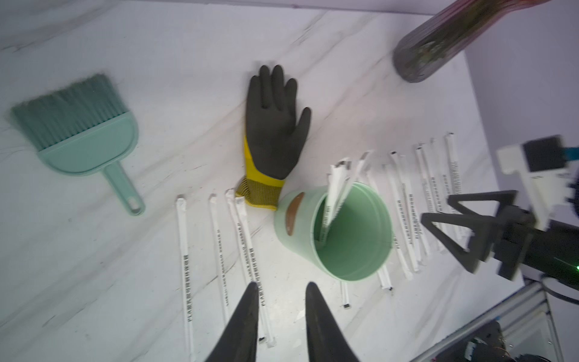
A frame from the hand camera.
How far is the spot at pixel (432,19) from the spot at pixel (65,102)? In cm, please. No need to be exact. Leave out the unit. Answer: 64
How far is the spot at pixel (391,34) from the spot at pixel (65,293)? In cm, please. No need to be exact. Leave out the unit. Answer: 75
How far is the spot at pixel (147,250) from the spot at pixel (68,276)? In cm, please. No need to be exact. Leave out the unit. Answer: 9
is the spot at pixel (439,126) behind the spot at pixel (65,293) depth-wise Answer: Yes
